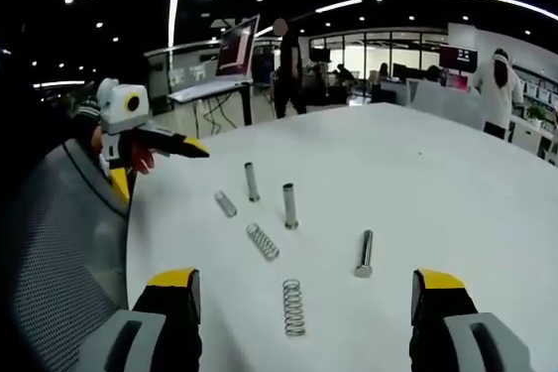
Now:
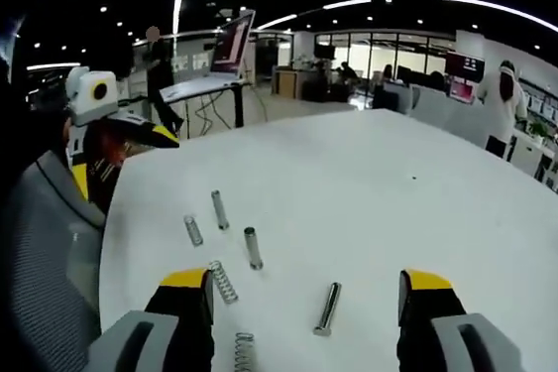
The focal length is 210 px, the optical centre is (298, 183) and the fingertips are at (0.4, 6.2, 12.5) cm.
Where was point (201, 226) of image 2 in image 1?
[233, 200]
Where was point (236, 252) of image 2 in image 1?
[269, 217]
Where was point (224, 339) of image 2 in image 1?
[269, 291]
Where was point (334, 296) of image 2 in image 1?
[368, 242]
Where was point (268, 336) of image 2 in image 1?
[313, 282]
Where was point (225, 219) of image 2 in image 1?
[256, 192]
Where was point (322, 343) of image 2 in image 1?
[364, 282]
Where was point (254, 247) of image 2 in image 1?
[291, 205]
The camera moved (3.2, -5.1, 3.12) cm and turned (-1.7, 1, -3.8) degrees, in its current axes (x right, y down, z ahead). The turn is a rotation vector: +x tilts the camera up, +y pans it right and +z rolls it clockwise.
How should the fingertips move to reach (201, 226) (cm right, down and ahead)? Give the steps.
Match in image 1: (233, 200)
Lens distortion: too large to triangulate
Estimated depth ~ 27.6 cm
Right of the camera ~ -14.0 cm
Down from the camera ~ 6.2 cm
From the fingertips = (right, down, depth) - fingertips = (-14.0, 6.2, 27.6) - (0.4, 6.2, 12.5) = (-14.4, 0.0, 15.1) cm
Between the fingers? no
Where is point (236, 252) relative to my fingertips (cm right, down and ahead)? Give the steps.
Match in image 1: (269, 217)
Lens distortion: too large to triangulate
Estimated depth ~ 24.1 cm
Right of the camera ~ -7.7 cm
Down from the camera ~ 8.5 cm
From the fingertips = (right, down, depth) - fingertips = (-7.7, 8.5, 24.1) - (0.4, 6.2, 12.5) = (-8.1, 2.3, 11.6) cm
Between the fingers? no
